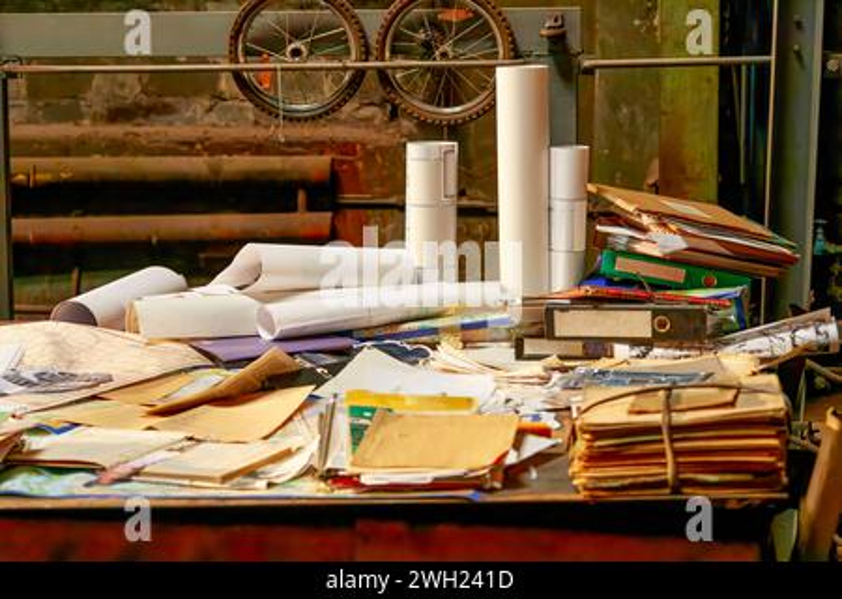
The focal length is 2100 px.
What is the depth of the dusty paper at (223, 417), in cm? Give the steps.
Edge pixels: (155, 425), (312, 391)
Actual size ≈ 27.3 cm
Size in the image = √((312 - 155)² + (425 - 391)²) = 161 px
Distance = focal length · actual size / size in the image = 2100 · 27.3 / 161 = 356.1 cm
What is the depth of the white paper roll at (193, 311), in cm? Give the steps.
Edge pixels: (130, 316), (257, 312)
Actual size ≈ 27.2 cm
Size in the image = √((257 - 130)² + (316 - 312)²) = 127 px
Distance = focal length · actual size / size in the image = 2100 · 27.2 / 127 = 449.8 cm
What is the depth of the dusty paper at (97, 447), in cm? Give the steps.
Edge pixels: (7, 457), (187, 436)
Actual size ≈ 28.4 cm
Size in the image = √((187 - 7)² + (457 - 436)²) = 181 px
Distance = focal length · actual size / size in the image = 2100 · 28.4 / 181 = 329.5 cm
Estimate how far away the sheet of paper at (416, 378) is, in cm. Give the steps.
Edge pixels: (326, 382), (495, 388)
Actual size ≈ 31.7 cm
Size in the image = √((495 - 326)² + (388 - 382)²) = 169 px
Distance = focal length · actual size / size in the image = 2100 · 31.7 / 169 = 393.9 cm
